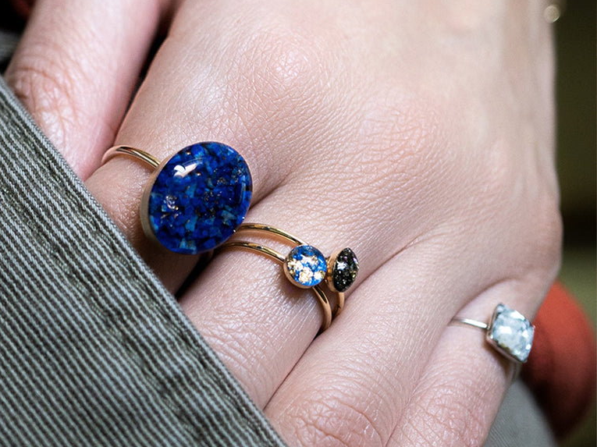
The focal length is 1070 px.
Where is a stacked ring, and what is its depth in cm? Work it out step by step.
Position in the image: (192, 195)
Opposite edges: (101, 162), (250, 200)
Size in pixels = √((250 − 101)² + (200 − 162)²) = 154 px
True size ≈ 2.0 cm
Distance from the camera = focal length × true size / size in pixels = 1070 × 2.0 / 154 = 13.9 cm
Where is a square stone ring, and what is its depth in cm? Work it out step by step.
Position in the image: (506, 334)
Opposite edges: (456, 316), (531, 349)
Size in pixels = √((531 − 456)² + (349 − 316)²) = 82 px
True size ≈ 1.2 cm
Distance from the camera = focal length × true size / size in pixels = 1070 × 1.2 / 82 = 15.7 cm
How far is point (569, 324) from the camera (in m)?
0.20
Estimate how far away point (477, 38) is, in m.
0.19
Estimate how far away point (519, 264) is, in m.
0.17
